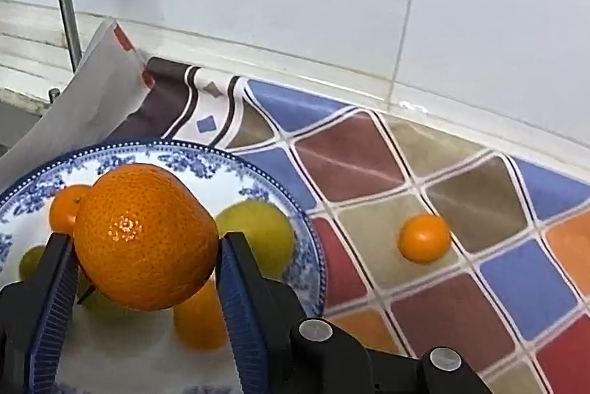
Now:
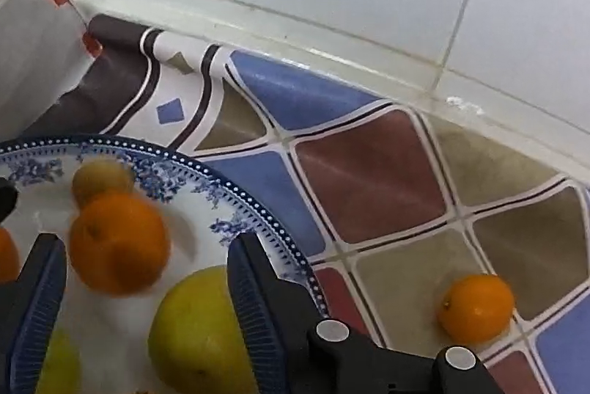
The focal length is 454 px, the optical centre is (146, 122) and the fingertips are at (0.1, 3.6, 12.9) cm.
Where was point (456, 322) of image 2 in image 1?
[409, 246]
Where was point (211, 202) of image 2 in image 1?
[238, 177]
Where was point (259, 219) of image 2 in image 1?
[270, 186]
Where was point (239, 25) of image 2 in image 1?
[250, 61]
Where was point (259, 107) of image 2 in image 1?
[268, 117]
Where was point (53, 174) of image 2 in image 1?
[129, 165]
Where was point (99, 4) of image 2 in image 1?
[153, 50]
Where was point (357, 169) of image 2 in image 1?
[337, 155]
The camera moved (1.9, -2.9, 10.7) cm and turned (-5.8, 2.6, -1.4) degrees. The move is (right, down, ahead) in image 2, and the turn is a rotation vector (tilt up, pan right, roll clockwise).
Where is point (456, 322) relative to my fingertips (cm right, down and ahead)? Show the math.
Match in image 1: (409, 246)
Lens distortion: too large to triangulate
Estimated depth ~ 14.3 cm
Right of the camera ~ 13.0 cm
Down from the camera ~ 8.4 cm
From the fingertips = (right, down, depth) - fingertips = (13.0, 8.4, 14.3) - (0.1, 3.6, 12.9) = (12.9, 4.8, 1.4) cm
If I closed now, would that point be between the fingertips? no
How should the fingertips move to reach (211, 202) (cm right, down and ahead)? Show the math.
Match in image 1: (238, 177)
Lens distortion: small
Corrected for the turn = (238, 177) rotated by (5.8, -2.6, 1.4) degrees = (215, 132)
Parallax in y = 132 - 202 = -70 px
Pixels from centre = 132 - 122 = 10 px
Depth = (focal length * move down - pixels from centre * move ahead) / parallax = (454 * (-2.9) - 10 * 10.7) / (-70) = (-1316.6 - 107) / (-70) = -1423.6 / (-70) = 20.3 cm
Right of the camera = (x - centre x) * depth / focal length = (211 - 146) * 20.3 / 454 = 2.9 cm
Down from the camera = (y - centre y) * depth / focal length = (202 - 122) * 20.3 / 454 = 3.6 cm
From the fingertips = (right, down, depth) - fingertips = (2.9, 3.6, 20.3) - (0.1, 3.6, 12.9) = (2.8, 0.0, 7.4) cm
If I closed now, would that point be between the fingertips? no
